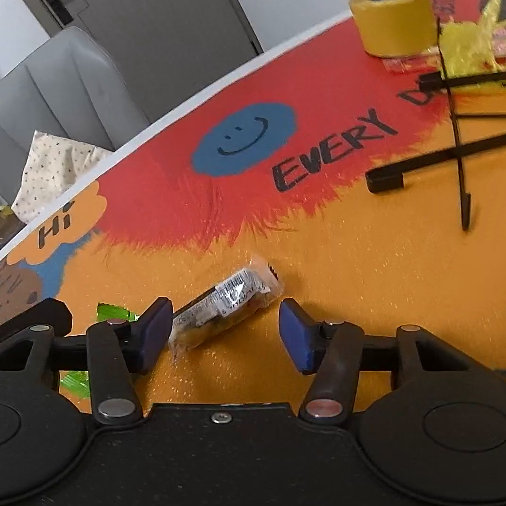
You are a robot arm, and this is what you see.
1. Not the length, the width: how wide is the snack packet near (252, 288), in mm? Number only.
22
2. Can you see whether the yellow tape roll or the snack packet near (252, 288) is farther from the camera?
yellow tape roll
3. How far is the yellow tape roll near (396, 21) to the snack packet near (252, 288), in mm? Number only.
253
